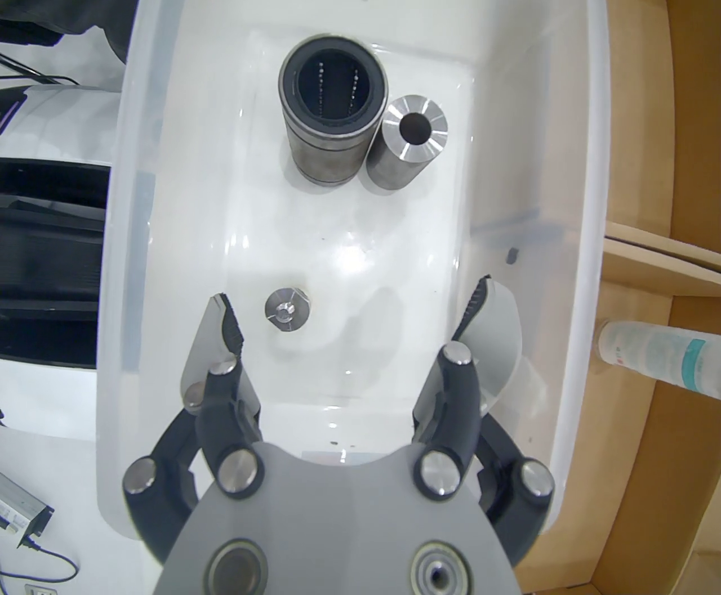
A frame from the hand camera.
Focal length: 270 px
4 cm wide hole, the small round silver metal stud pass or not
yes
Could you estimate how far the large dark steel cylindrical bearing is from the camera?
Roughly 12.4 cm.
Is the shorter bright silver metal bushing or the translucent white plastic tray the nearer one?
Should be the translucent white plastic tray.
